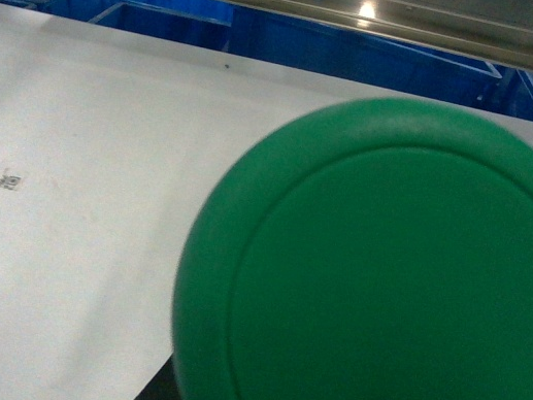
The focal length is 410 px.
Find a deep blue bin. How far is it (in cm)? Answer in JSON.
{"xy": [327, 50], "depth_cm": 71.8}
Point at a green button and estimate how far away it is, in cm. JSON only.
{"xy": [386, 263], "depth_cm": 6.4}
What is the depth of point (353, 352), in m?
0.06
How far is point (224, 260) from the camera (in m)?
0.06
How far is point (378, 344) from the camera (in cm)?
6.4
